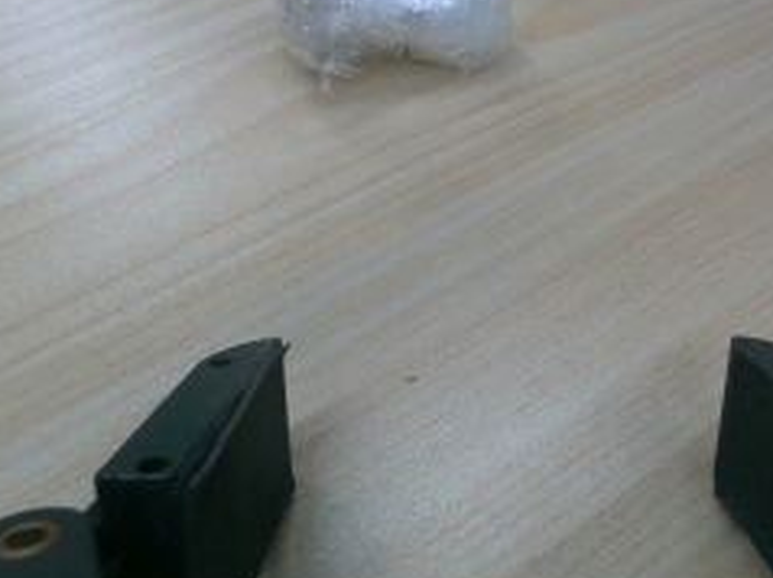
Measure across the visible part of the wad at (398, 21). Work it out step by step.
Actual span: about 4.7 cm
Endpoints: (280, 21), (511, 21)
Span in pixels = 511 - 280 = 231 px
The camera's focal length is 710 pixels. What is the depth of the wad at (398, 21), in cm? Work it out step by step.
Depth = focal length * actual span / span in pixels = 710 * 4.7 / 231 = 14.4 cm
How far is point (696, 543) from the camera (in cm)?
10.2
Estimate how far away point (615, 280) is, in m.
0.12
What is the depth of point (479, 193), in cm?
13.5
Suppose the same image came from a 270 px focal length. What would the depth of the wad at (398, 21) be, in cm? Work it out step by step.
Depth = focal length * actual span / span in pixels = 270 * 4.7 / 231 = 5.5 cm
